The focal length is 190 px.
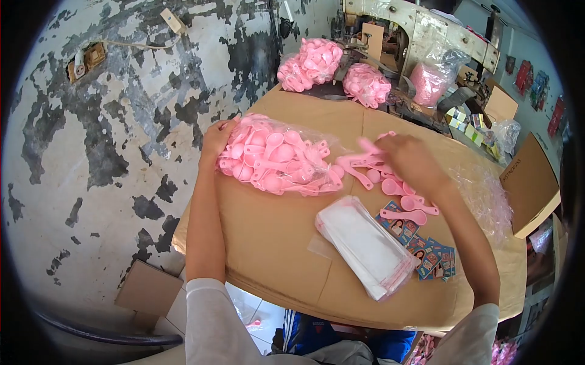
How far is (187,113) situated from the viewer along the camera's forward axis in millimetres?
798

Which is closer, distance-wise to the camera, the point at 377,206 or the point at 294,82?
the point at 377,206

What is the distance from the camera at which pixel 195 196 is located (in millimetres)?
329

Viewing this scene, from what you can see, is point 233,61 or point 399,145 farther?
point 233,61

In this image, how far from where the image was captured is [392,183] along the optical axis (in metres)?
0.373

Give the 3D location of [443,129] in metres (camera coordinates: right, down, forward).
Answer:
(0.567, -0.183, 0.491)

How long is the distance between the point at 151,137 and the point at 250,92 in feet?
2.558

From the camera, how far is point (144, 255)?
2.351 ft

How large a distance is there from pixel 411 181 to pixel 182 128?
948 mm

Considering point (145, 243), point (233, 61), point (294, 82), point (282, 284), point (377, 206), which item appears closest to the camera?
point (282, 284)

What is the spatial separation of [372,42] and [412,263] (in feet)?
2.895

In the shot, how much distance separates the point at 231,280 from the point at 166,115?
768mm

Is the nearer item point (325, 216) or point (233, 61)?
point (325, 216)

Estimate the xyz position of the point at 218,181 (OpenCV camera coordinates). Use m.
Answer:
(-0.168, 0.005, 0.428)

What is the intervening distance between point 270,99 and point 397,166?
0.481 meters

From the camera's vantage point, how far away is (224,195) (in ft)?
1.310

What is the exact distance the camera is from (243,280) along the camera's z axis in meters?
0.301

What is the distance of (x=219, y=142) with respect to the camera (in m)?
0.407

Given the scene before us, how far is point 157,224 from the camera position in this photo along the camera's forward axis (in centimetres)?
79.1

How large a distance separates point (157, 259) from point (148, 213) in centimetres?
30.2

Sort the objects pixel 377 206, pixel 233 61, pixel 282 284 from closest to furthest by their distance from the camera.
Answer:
pixel 282 284
pixel 377 206
pixel 233 61

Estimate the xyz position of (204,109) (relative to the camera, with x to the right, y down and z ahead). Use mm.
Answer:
(-457, -382, 892)

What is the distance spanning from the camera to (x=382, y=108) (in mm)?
565
